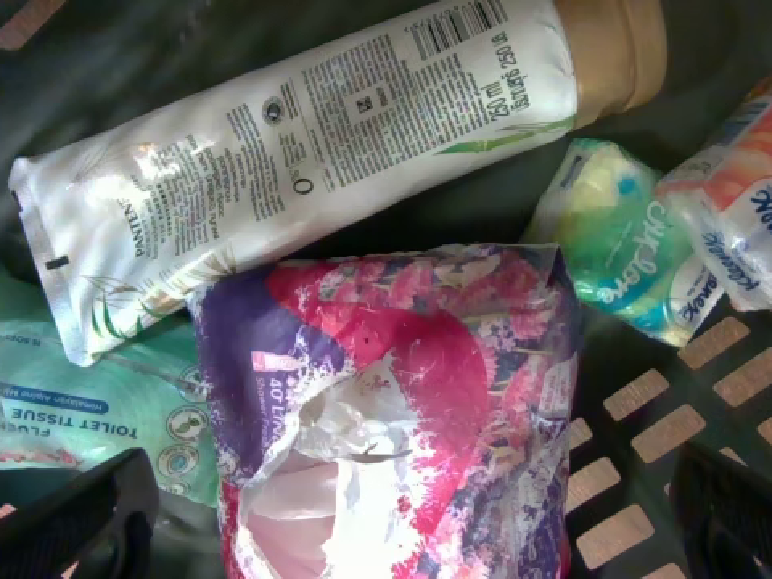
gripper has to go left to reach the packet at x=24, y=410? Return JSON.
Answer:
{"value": true}
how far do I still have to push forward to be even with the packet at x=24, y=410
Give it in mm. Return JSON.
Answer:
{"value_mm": 70}
